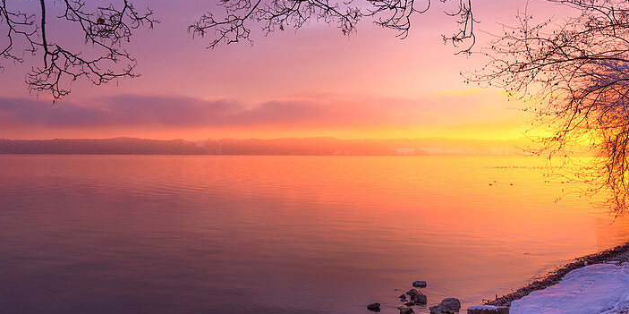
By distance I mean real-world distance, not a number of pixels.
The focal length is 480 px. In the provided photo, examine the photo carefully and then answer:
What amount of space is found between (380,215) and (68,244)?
78.7 ft

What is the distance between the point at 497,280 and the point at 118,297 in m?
15.1

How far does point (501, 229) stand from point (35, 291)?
91.3 ft

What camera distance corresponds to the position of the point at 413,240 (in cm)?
3020

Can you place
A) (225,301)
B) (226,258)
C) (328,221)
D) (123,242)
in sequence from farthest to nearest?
(328,221), (123,242), (226,258), (225,301)

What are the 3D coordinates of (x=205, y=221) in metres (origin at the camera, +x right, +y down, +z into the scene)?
(-8.78, 5.17, 39.70)

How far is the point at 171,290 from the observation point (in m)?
20.2

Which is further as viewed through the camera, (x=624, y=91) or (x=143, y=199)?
(x=143, y=199)

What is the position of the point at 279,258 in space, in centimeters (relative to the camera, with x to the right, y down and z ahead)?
(-181, 533, 2581)

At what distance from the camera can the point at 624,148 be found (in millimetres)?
9782

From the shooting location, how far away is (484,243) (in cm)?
2852

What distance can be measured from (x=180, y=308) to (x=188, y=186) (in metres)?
60.5

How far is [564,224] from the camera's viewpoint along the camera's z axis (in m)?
34.5

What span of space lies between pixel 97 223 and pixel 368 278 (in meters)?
26.4

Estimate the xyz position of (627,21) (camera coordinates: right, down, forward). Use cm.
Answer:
(739, -319, 1108)

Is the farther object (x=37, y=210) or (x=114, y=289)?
(x=37, y=210)

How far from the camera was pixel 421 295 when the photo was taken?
1697cm

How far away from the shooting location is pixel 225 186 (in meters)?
76.9

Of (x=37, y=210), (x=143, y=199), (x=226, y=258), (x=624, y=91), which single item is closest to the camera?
(x=624, y=91)

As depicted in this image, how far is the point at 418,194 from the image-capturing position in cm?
6189

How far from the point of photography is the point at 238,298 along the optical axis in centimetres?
1896

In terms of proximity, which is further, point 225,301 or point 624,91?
point 225,301

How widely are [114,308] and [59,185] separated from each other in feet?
224
